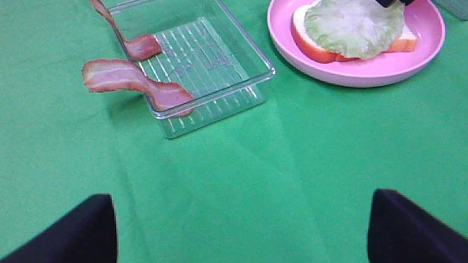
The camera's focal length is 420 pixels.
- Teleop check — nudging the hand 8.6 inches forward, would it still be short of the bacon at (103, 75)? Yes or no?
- Yes
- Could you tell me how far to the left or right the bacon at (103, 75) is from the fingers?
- Left by 5.0 inches
